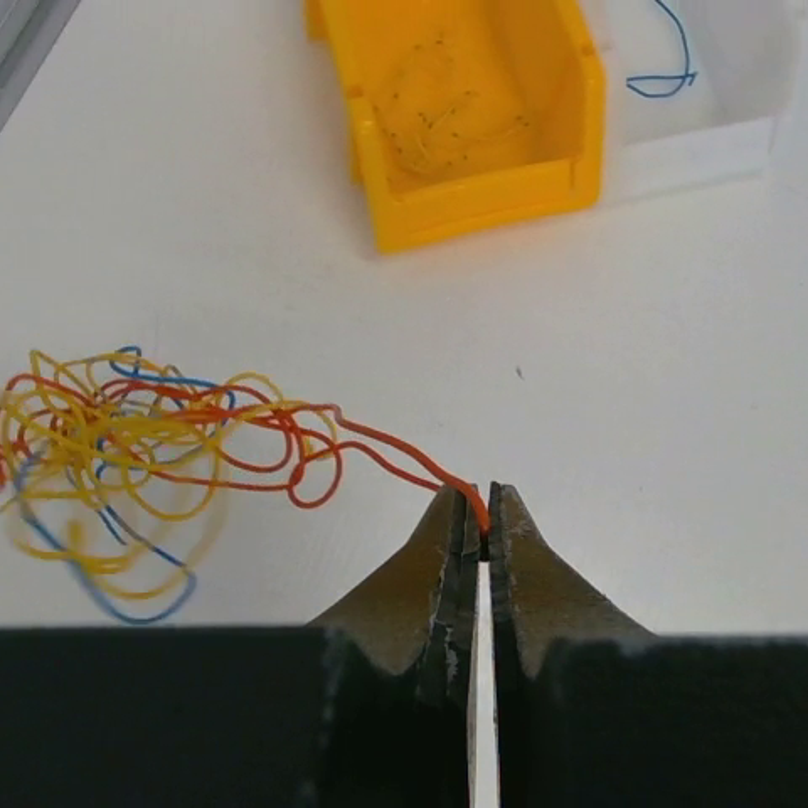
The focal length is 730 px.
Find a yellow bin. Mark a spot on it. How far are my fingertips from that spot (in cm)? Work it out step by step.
Where the fingertips would meet: at (487, 502), depth ≈ 14.9 cm
Yellow bin: at (472, 74), depth ≈ 40.9 cm
Ahead = object depth − fingertip depth = 40.9 − 14.9 = 26.0 cm
Right of the fingertips ≈ -1.2 cm
Down from the fingertips ≈ -20.7 cm
Straight-line distance = √(ahead² + right² + down²) = √(26.0² + (-1.2)² + (-20.7)²) = 33.3 cm
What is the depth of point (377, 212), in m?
0.342
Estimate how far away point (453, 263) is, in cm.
39.0
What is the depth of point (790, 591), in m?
0.385
